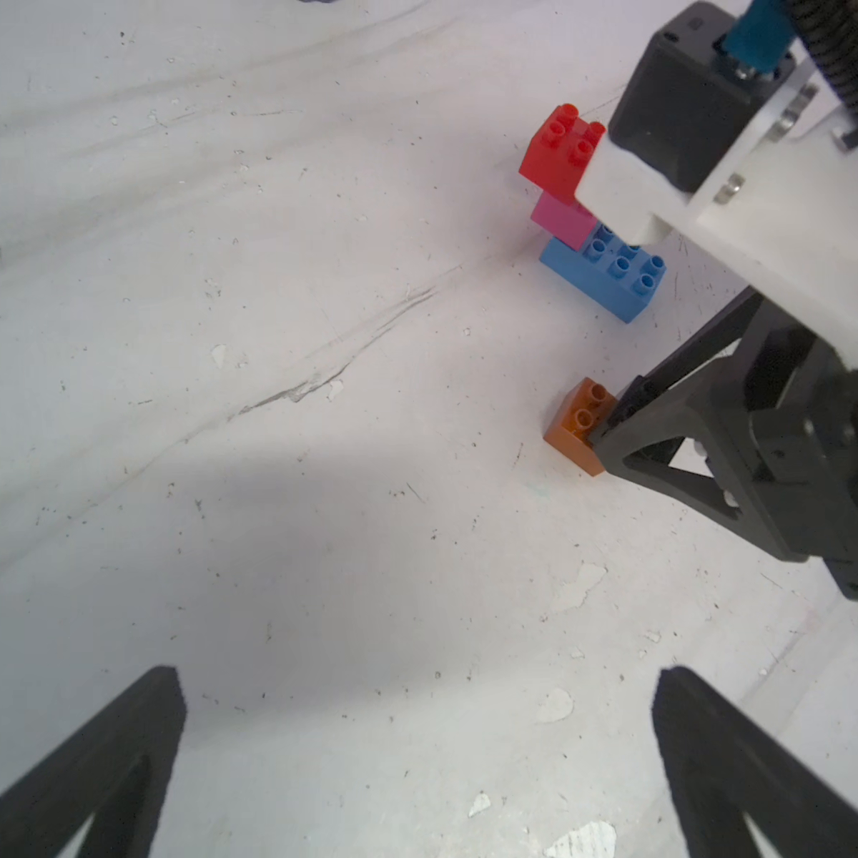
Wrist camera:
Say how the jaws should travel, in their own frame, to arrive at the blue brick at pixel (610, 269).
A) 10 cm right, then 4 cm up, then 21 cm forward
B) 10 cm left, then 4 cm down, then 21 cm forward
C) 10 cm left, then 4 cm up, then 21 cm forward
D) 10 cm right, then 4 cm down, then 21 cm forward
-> A) 10 cm right, then 4 cm up, then 21 cm forward
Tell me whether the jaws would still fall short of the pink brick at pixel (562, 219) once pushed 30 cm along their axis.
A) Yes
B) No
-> B) No
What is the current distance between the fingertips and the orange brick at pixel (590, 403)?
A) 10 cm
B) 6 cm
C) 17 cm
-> C) 17 cm
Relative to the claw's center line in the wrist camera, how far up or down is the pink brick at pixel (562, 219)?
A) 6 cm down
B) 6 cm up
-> B) 6 cm up
